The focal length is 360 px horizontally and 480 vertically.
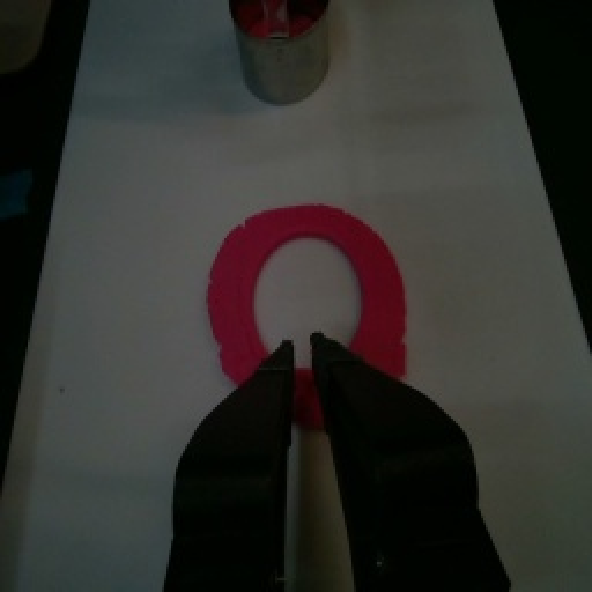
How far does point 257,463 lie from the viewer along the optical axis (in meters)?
0.07

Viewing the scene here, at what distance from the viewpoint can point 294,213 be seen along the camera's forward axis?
0.599ft

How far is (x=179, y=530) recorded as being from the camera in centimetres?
7.0

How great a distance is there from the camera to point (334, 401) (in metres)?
0.11

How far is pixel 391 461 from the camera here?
0.236 feet

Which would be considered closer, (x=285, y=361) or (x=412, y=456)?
(x=412, y=456)

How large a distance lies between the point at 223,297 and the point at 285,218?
43 millimetres

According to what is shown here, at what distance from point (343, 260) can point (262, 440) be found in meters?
0.11

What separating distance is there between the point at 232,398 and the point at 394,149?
14.1cm

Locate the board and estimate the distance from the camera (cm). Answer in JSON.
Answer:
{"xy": [116, 278], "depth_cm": 18.1}

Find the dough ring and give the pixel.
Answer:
(234,297)

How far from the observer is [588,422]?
143 mm

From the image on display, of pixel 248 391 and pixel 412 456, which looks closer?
pixel 412 456

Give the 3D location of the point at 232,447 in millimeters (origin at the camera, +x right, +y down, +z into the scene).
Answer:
(-14, 24, 77)

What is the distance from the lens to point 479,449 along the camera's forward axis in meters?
0.14

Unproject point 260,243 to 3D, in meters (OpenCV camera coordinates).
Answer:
(-0.018, -0.019, 0.179)

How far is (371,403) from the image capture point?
8.9 centimetres

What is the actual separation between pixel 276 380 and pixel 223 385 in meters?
0.06
